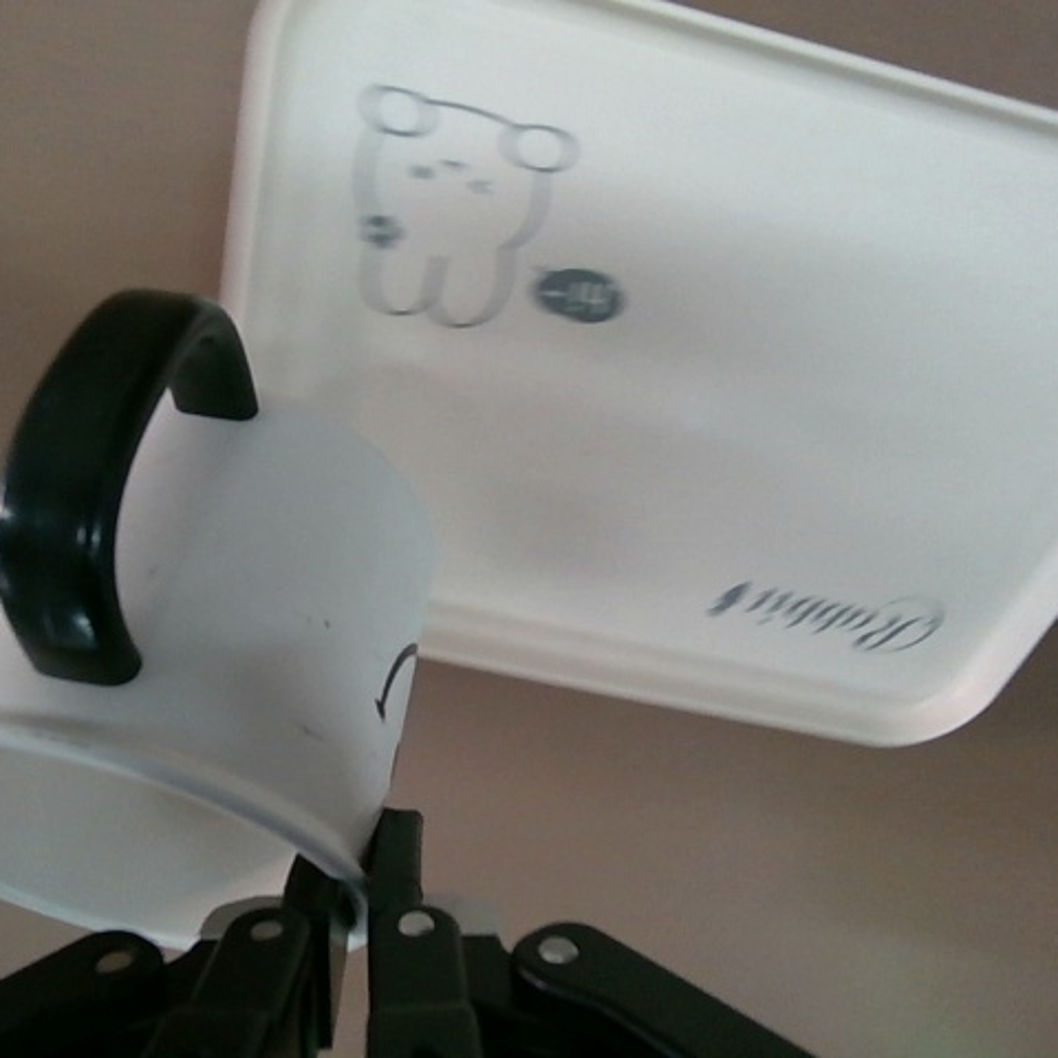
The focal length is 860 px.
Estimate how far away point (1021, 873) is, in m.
0.392
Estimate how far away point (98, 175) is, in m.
0.252
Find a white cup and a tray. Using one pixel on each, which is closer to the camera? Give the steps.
White cup: pixel (91, 759), depth ~ 11.7 cm
Tray: pixel (717, 318), depth ~ 26.6 cm
Depths: 11.7 < 26.6
Closer to the camera: white cup
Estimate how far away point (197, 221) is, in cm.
25.7
